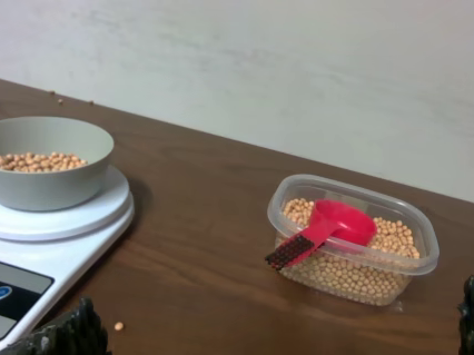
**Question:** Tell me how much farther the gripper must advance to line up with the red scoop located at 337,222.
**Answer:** 0.24m.

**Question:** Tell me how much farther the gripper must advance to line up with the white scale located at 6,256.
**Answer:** 0.17m.

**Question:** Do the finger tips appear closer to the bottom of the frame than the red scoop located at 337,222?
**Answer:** Yes.

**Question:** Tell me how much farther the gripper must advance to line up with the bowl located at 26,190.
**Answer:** 0.19m.

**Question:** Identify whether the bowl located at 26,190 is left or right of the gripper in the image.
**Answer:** Left.

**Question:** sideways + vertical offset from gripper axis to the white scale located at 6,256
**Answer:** Left by 0.21m / down by 0.09m.

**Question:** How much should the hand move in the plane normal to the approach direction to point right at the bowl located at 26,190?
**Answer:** Left by 0.20m / down by 0.04m.

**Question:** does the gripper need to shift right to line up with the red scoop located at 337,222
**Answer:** Yes.

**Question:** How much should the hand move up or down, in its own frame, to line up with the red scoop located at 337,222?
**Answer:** Down by 0.09m.

